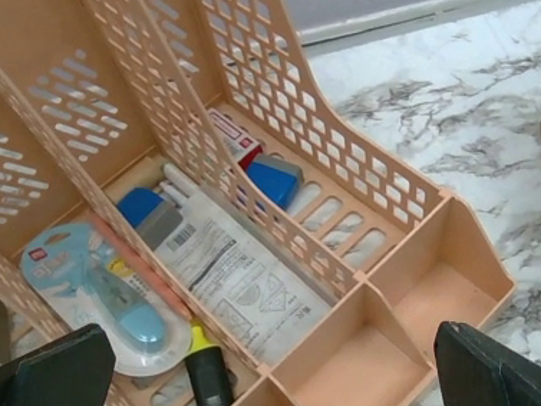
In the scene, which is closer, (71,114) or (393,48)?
(71,114)

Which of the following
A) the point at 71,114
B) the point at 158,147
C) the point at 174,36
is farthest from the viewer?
the point at 158,147

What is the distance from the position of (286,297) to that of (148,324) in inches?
3.99

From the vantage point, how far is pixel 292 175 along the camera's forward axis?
464 millimetres

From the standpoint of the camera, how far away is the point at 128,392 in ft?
1.328

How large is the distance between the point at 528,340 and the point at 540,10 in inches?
13.60

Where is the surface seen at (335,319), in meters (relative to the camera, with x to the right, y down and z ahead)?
(0.039, 0.071, 0.335)

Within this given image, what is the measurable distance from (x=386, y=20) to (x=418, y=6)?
3.5cm

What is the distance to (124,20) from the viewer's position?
35.8 cm

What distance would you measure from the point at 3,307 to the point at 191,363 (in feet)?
0.567

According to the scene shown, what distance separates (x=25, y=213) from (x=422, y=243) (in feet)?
1.025

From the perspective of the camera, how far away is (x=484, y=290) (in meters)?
0.400

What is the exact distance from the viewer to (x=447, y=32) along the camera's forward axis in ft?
1.849

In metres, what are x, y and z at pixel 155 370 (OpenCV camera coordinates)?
(-0.081, 0.119, 0.391)

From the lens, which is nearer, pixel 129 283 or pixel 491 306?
pixel 491 306

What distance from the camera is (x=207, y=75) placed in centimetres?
51.6

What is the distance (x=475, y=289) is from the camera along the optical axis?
1.328 ft

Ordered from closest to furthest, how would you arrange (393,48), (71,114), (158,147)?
(71,114) → (158,147) → (393,48)

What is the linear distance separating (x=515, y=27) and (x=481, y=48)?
0.042m

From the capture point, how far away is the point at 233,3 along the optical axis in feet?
1.351

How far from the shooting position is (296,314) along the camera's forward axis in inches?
15.91

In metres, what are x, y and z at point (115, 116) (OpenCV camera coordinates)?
(-0.125, -0.068, 0.471)

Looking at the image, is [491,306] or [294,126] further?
[294,126]
